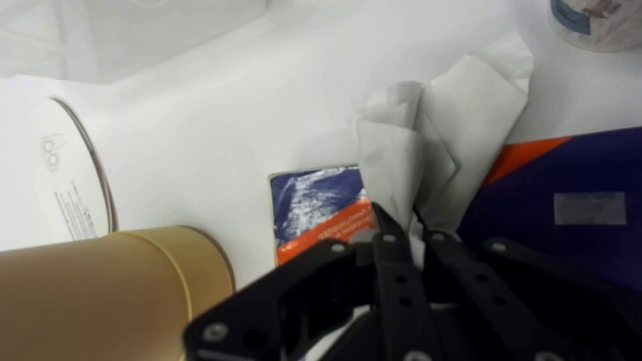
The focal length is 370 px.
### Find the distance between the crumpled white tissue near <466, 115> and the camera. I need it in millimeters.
The depth is 165 mm.

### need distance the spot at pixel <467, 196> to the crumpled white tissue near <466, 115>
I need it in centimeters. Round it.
Somewhere around 4 cm.

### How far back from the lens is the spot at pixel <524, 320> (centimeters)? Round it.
The camera is 8 cm from the spot at pixel <524, 320>.

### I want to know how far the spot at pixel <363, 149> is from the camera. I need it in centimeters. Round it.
Around 16 cm.

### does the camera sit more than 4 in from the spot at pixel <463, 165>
yep

